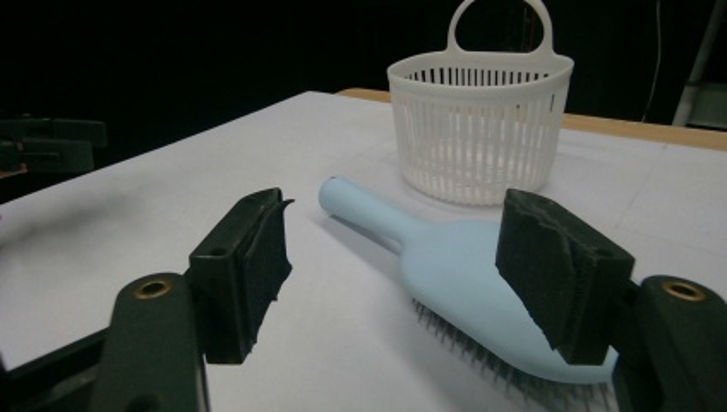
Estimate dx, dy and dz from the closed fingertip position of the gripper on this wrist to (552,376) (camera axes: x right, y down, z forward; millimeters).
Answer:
(60, 55, 21)

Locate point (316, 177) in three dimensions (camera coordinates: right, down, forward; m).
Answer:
(-0.045, -0.027, 0.365)

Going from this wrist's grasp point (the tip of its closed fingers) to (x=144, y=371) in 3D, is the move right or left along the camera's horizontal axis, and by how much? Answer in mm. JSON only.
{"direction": "left", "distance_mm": 38}

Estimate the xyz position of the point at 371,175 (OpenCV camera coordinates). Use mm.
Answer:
(8, -28, 351)

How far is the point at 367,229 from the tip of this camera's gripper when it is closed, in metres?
0.14

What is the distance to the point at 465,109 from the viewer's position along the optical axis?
0.783 ft

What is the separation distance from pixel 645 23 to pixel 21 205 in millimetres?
1651

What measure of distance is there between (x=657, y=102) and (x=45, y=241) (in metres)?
1.69

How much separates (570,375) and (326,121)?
43.2cm

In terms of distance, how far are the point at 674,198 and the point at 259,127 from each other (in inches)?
18.08

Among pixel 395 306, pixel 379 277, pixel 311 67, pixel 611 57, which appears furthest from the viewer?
pixel 611 57

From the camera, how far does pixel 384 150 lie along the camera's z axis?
39.9 cm

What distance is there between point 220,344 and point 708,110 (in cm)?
170.0

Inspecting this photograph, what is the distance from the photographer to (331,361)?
0.615ft

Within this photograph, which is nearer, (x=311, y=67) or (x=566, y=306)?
(x=566, y=306)

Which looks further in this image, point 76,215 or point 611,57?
point 611,57

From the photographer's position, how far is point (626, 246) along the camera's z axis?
22.7 centimetres

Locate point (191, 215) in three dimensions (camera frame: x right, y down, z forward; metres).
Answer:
(-0.154, 0.009, 0.334)

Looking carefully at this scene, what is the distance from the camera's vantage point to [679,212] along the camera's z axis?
0.815 feet

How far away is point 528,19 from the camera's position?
1592 mm

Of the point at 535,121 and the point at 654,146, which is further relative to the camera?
the point at 654,146

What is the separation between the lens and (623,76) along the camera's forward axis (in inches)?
52.56

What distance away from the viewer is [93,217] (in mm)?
355

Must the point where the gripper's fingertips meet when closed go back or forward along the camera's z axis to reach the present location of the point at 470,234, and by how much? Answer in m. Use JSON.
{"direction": "forward", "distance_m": 0.086}

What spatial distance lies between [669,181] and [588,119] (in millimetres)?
184

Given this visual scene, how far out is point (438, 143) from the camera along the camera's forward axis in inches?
10.61

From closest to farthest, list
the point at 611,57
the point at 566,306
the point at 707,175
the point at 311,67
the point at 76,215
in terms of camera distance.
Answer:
the point at 566,306
the point at 707,175
the point at 76,215
the point at 311,67
the point at 611,57
